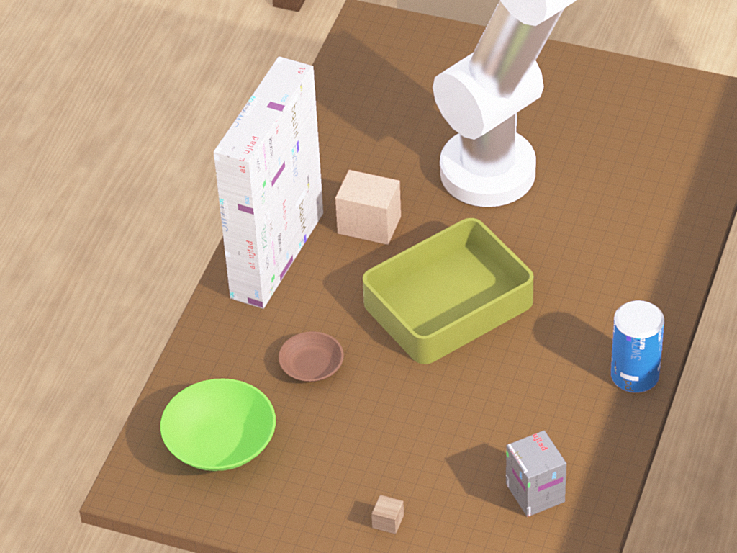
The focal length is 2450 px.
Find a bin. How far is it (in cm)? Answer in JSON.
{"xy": [448, 290], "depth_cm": 347.7}
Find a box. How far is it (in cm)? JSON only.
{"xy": [535, 473], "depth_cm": 315.0}
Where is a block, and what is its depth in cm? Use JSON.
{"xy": [387, 514], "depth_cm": 317.8}
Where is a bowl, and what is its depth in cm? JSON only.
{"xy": [218, 424], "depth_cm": 332.5}
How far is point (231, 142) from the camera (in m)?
3.279
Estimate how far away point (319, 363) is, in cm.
339.1
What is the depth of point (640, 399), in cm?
333.4
